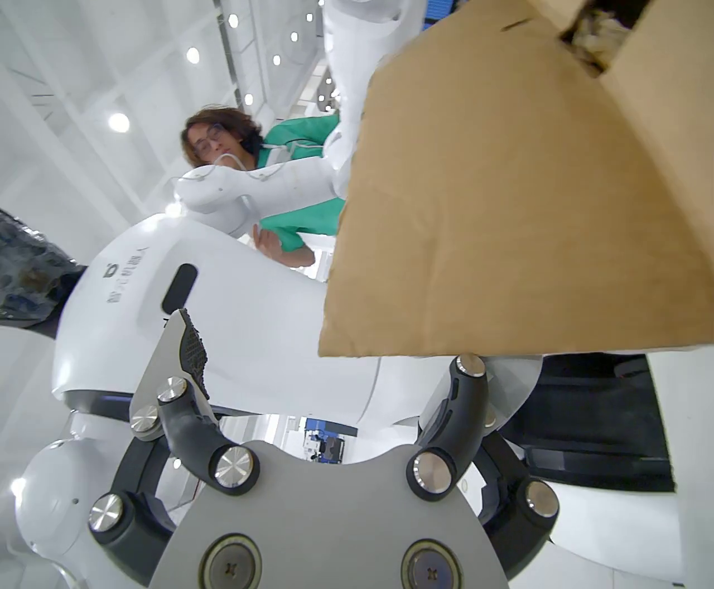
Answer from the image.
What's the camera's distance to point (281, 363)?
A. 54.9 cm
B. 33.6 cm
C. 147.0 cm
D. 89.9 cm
B. 33.6 cm
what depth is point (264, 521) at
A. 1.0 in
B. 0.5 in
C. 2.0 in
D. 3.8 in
C. 2.0 in
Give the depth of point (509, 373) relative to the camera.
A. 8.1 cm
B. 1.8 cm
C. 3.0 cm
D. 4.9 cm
A. 8.1 cm
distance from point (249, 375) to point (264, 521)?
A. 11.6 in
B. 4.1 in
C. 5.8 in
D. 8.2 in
A. 11.6 in
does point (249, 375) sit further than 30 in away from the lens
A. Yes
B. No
B. No
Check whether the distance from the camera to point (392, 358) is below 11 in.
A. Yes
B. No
B. No
